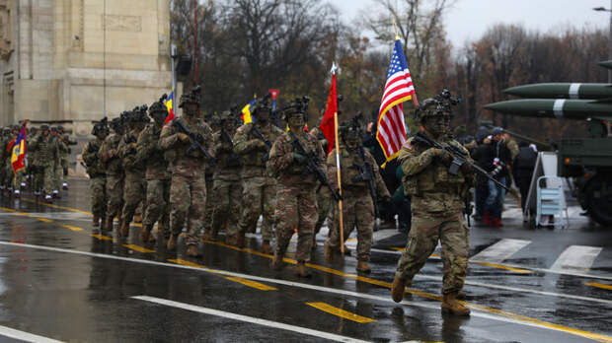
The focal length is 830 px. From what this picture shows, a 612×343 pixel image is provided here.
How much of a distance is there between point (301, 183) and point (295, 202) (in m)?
0.25

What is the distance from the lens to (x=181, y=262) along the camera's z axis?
36.8 ft

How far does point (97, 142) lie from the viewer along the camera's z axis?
16.4 metres

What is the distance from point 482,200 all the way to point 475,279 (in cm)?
841

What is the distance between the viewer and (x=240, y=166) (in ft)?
44.4

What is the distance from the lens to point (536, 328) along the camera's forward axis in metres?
7.31

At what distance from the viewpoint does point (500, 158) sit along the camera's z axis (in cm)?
1780

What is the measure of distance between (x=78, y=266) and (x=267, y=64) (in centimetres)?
5005

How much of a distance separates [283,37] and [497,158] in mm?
42632

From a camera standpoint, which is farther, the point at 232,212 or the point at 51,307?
the point at 232,212

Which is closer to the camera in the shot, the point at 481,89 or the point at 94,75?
the point at 94,75

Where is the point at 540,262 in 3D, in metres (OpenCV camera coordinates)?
(3.42, 1.33, 12.17)

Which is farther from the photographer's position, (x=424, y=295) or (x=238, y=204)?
(x=238, y=204)

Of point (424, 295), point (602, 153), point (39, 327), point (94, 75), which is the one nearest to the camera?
point (39, 327)

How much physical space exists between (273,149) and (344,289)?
7.09 feet

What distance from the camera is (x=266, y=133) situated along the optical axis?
505 inches

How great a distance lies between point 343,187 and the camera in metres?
11.2

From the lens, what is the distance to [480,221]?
18734mm

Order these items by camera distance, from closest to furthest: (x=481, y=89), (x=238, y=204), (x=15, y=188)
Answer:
(x=238, y=204) → (x=15, y=188) → (x=481, y=89)

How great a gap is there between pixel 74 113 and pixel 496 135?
24.2m

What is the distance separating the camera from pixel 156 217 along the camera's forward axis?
1322 cm

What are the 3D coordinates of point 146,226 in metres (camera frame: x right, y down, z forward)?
(-2.54, 0.87, 13.30)

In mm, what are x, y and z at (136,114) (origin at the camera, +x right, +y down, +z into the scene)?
(-2940, -986, 14492)
